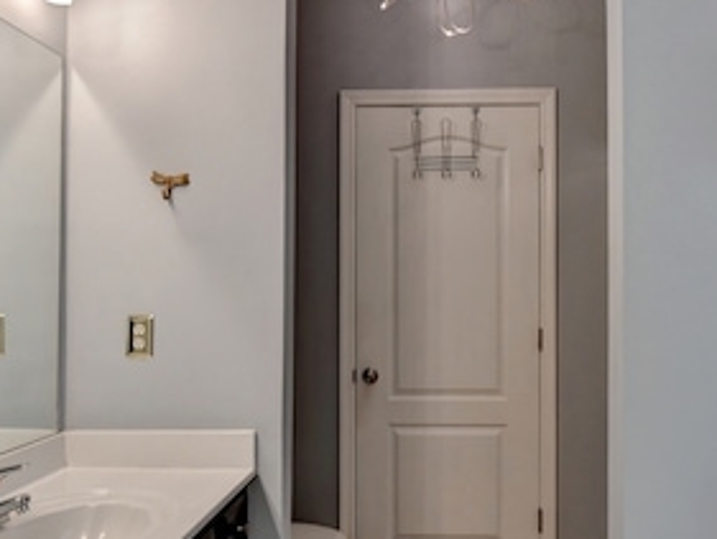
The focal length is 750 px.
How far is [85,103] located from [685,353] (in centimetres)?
173

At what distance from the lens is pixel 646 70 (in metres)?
1.68

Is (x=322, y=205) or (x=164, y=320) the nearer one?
(x=164, y=320)

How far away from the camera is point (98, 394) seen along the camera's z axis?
84.4 inches

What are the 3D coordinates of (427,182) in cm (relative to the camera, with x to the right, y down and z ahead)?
(29, -37, 326)

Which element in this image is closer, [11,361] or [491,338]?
[11,361]

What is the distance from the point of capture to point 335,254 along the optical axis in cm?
326

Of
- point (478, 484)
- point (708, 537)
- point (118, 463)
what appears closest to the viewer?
point (708, 537)

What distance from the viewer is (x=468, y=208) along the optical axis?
325 centimetres

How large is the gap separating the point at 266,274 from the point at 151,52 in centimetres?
73

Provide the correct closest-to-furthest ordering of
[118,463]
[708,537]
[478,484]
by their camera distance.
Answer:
[708,537], [118,463], [478,484]

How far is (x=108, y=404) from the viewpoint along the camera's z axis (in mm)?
2139

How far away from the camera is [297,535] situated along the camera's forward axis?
2700mm

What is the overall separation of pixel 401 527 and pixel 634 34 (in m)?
2.29

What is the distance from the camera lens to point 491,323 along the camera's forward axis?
3.24 m

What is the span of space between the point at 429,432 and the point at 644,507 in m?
1.62

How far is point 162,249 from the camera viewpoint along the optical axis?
2157 mm

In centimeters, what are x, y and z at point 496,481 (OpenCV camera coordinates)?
(59, 91, 322)

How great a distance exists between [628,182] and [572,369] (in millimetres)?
1666

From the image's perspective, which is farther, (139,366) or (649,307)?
(139,366)

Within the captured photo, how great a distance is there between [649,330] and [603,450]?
1712mm

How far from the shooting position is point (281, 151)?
2.15m

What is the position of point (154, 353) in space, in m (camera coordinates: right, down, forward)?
(-0.59, 0.24, 2.14)
